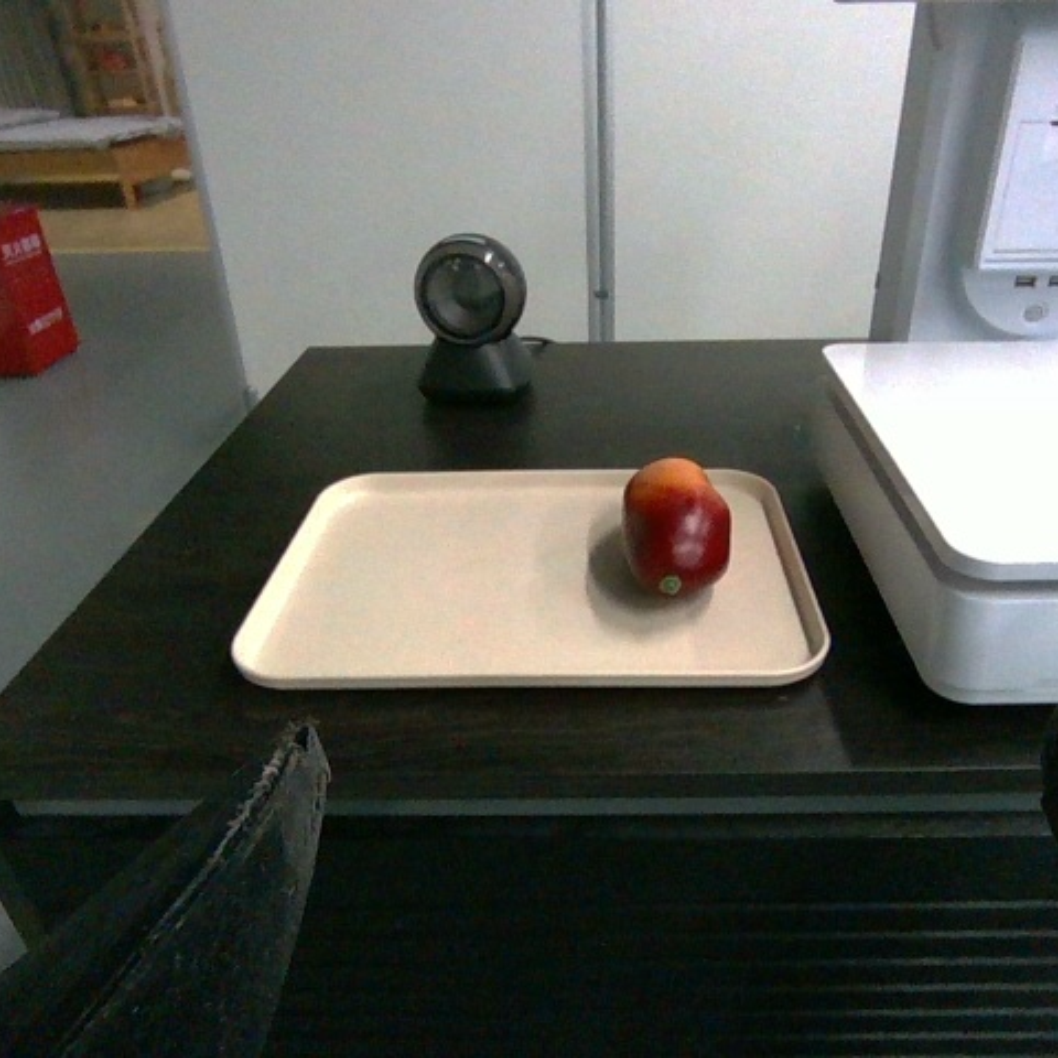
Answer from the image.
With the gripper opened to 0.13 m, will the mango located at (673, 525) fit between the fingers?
yes
